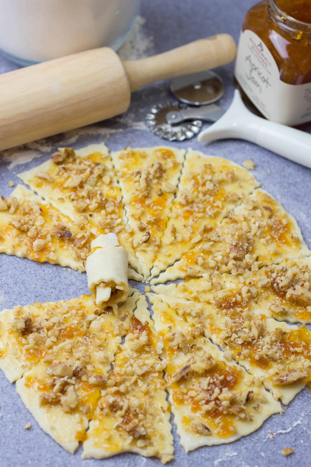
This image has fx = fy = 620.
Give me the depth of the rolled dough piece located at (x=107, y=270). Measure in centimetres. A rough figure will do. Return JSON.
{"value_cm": 44}
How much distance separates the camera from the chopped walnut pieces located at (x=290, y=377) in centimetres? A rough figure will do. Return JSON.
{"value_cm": 42}
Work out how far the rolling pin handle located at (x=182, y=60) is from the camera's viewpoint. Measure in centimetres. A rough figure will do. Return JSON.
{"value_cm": 54}
